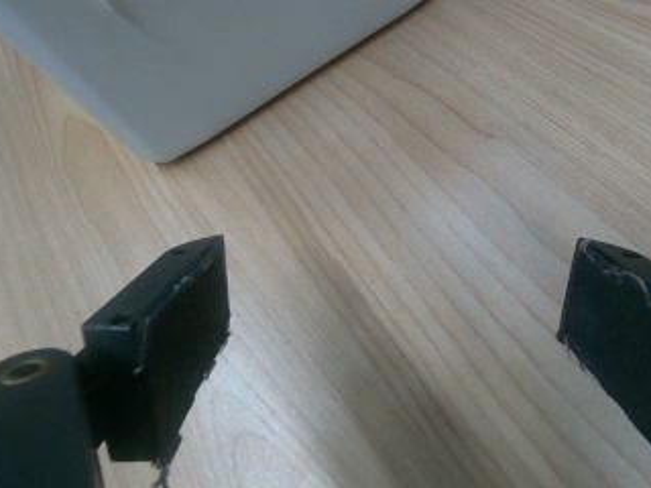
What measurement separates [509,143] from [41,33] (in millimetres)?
148

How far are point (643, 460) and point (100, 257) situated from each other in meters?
0.188

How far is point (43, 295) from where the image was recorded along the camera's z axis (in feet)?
0.570

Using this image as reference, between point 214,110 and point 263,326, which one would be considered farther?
point 214,110

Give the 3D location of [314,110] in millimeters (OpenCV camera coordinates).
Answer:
(-4, -55, 182)

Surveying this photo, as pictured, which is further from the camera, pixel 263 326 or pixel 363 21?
pixel 363 21

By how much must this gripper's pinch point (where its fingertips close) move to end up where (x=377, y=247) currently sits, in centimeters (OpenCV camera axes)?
(0.2, -0.7, 3.8)

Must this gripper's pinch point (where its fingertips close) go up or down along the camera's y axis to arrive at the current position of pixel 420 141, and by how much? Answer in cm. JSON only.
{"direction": "up", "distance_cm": 4.7}

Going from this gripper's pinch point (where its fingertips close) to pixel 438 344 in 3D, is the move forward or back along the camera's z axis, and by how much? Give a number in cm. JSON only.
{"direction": "forward", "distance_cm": 2.0}

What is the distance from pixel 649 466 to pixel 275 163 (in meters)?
0.151

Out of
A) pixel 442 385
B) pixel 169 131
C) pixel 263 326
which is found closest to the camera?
pixel 442 385

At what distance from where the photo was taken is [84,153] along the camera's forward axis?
7.98 inches

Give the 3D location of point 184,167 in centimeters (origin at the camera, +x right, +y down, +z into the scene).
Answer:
(-5.8, -3.1, 18.5)

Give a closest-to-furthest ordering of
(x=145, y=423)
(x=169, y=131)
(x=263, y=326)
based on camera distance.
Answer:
1. (x=145, y=423)
2. (x=263, y=326)
3. (x=169, y=131)

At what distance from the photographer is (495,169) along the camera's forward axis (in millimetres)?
152

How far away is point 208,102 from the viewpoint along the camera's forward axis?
0.549 feet

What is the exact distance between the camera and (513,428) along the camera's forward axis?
0.117 m

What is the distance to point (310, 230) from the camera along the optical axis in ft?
0.520

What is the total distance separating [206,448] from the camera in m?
0.135

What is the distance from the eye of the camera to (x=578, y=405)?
115 millimetres

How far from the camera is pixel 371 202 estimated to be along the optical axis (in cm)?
15.8

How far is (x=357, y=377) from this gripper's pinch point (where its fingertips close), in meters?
0.039

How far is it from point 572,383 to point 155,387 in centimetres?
10.8

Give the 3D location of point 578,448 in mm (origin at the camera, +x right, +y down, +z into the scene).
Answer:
(67, 54, 111)

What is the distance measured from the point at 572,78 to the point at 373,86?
76 millimetres

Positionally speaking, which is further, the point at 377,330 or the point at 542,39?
the point at 542,39

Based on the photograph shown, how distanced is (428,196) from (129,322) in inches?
4.42
